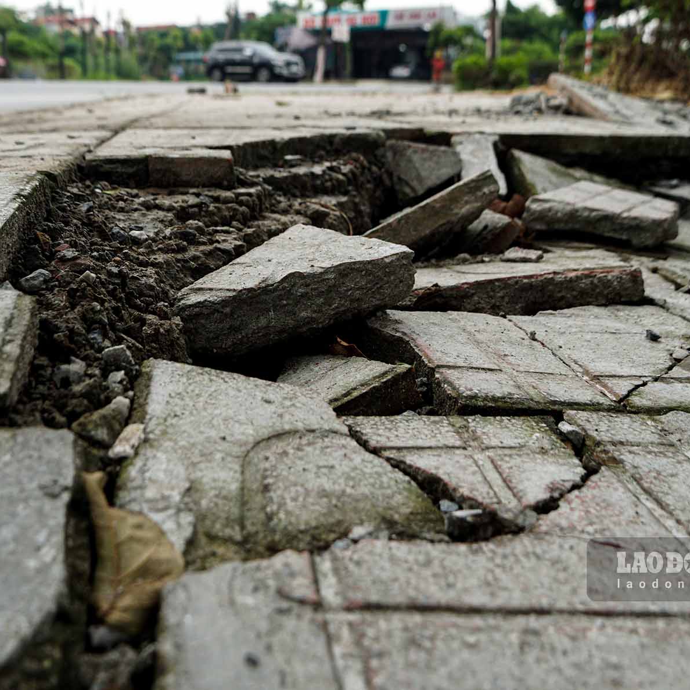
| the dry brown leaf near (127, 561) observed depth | 592 millimeters |
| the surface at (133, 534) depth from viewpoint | 610 millimeters |
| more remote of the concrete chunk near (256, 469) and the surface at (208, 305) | the surface at (208, 305) |
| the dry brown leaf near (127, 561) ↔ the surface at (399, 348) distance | 452 millimeters |
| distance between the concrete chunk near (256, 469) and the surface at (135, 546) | 117 millimeters |
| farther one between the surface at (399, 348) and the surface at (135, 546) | the surface at (399, 348) |
